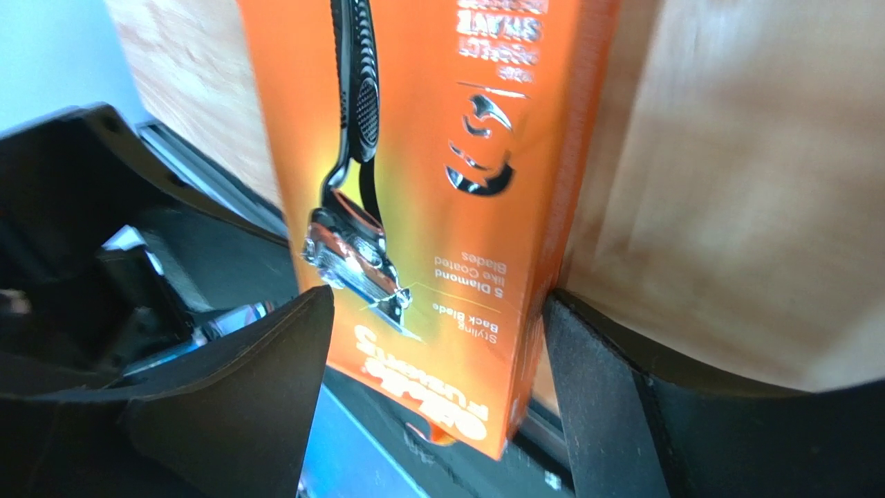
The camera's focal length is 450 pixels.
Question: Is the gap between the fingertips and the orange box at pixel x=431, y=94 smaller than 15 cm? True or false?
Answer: True

